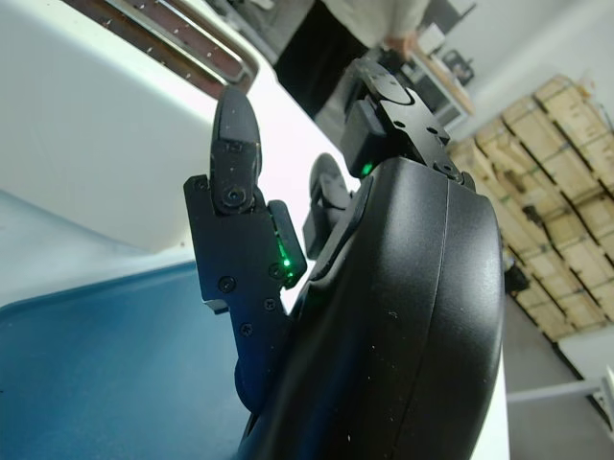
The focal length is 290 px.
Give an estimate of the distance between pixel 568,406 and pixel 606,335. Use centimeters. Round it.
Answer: Approx. 75 cm
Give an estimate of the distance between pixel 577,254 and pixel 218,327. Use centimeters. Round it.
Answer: Approx. 330 cm
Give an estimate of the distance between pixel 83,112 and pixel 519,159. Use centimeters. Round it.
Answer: Approx. 297 cm
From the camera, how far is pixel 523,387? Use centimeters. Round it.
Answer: Approx. 222 cm
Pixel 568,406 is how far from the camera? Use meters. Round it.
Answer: Approx. 2.49 m
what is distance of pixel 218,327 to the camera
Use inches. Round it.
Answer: Approx. 10 in
